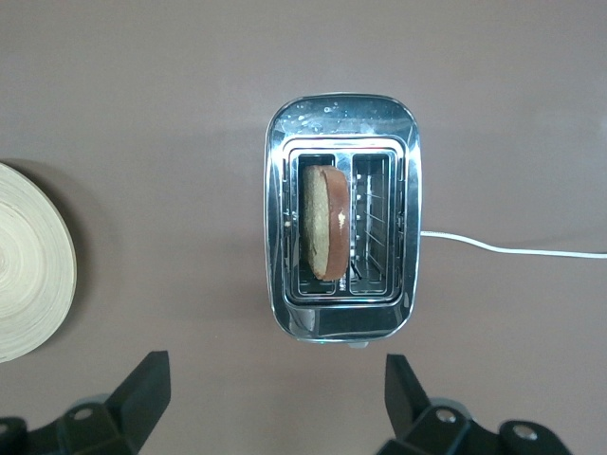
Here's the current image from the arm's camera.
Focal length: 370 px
(1) Tell me the sideways offset of the bread at (325, 227) relative to the end effector. I need it in inches. Round it. Count right as positive.
Solution: 1
(2) Is the toaster at (365, 135) less than 20 inches from where the fingers end?
Solution: yes
(3) How far must the end effector move forward until its tips are level with the bread at (325, 227)? I need it in inches. Round it.
Solution: 6
